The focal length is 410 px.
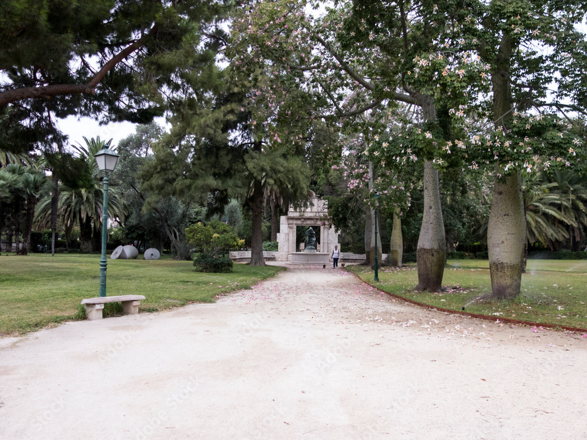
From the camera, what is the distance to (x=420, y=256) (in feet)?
39.4

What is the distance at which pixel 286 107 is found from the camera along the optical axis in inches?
428

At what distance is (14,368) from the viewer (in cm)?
473

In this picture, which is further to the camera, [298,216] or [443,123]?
[298,216]

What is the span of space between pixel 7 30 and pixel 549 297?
14.3 meters

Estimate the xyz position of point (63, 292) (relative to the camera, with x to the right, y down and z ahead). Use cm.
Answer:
(-582, 184, 1047)

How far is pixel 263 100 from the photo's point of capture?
12220mm

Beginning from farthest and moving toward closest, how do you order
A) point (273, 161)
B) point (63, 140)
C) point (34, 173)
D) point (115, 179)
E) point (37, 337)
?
point (115, 179)
point (34, 173)
point (273, 161)
point (63, 140)
point (37, 337)

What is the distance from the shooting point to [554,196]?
103 feet

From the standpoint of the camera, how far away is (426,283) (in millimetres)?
11980

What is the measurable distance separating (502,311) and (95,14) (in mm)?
11567

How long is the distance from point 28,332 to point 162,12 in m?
8.39

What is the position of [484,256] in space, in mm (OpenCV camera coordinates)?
(18080, 3497, 38175)

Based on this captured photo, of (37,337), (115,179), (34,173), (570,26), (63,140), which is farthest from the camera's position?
(115,179)

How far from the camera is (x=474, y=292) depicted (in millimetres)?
11885

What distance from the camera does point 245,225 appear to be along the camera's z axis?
4213 centimetres

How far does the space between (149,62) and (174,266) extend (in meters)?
13.6

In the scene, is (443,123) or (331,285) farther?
(331,285)

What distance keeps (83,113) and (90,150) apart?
26086 mm

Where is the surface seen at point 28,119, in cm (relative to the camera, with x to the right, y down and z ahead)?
(-892, -340, 1397)

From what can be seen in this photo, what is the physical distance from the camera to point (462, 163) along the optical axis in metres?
8.38

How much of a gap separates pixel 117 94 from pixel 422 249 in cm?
1094

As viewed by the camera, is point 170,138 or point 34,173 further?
point 34,173
